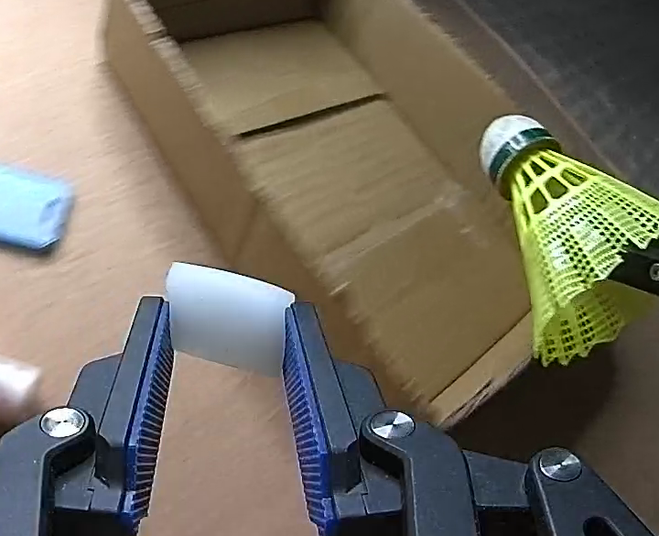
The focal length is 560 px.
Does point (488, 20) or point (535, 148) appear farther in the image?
point (488, 20)

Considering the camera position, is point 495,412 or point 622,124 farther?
point 622,124

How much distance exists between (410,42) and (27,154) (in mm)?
229

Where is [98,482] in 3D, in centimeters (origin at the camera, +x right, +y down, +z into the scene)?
(-3.1, 3.2, 7.2)

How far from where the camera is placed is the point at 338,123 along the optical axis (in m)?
0.318

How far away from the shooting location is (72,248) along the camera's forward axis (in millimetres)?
224

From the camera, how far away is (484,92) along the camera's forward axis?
30.2 centimetres

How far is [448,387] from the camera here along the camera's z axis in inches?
10.27

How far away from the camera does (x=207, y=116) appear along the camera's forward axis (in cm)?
20.5

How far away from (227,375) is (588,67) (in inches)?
19.89

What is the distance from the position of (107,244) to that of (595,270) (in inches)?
7.55

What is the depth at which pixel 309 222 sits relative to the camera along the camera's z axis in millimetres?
276

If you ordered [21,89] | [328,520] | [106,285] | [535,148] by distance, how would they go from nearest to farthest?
1. [328,520]
2. [535,148]
3. [106,285]
4. [21,89]

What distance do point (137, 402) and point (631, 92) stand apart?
0.630 metres

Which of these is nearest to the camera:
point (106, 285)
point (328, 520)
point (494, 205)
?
point (328, 520)

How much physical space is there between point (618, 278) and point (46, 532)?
151 mm

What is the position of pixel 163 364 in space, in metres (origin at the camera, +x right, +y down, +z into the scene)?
(-0.031, 0.019, 0.104)

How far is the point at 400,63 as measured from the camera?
0.332m

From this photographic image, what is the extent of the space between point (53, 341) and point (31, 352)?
0.033 ft

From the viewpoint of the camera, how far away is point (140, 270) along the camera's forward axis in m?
0.233

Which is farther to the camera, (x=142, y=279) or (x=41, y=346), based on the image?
(x=142, y=279)

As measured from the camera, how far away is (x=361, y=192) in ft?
0.983

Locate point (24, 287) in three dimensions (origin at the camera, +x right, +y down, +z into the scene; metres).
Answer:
(-0.123, 0.012, 0.207)
